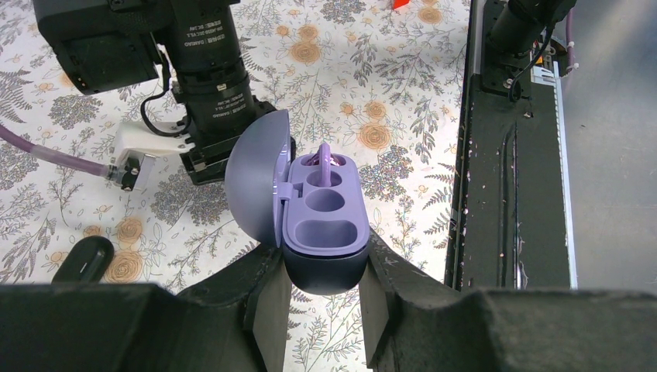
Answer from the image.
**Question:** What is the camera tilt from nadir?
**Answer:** 26 deg

